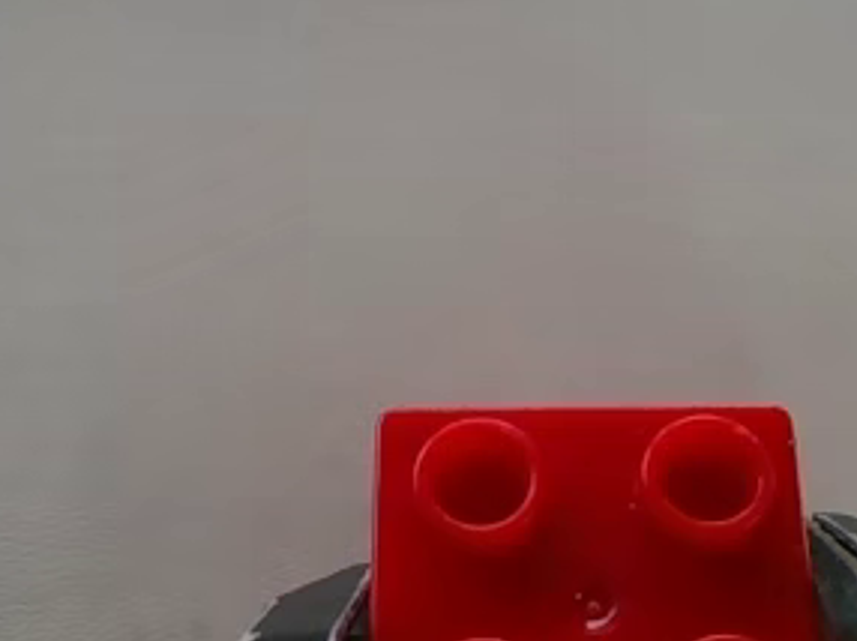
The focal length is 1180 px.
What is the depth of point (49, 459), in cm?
11.6
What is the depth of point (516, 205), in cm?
13.2
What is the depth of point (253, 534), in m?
0.11
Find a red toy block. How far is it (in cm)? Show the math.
Location: (591, 597)
Opposite edges: (370, 628), (817, 620)
Span in pixels = √((817 - 370)² + (628 - 620)²) = 447 px
Real span ≈ 3.1 cm
Depth = focal length × real span / span in pixels = 1180 × 3.1 / 447 = 8.2 cm
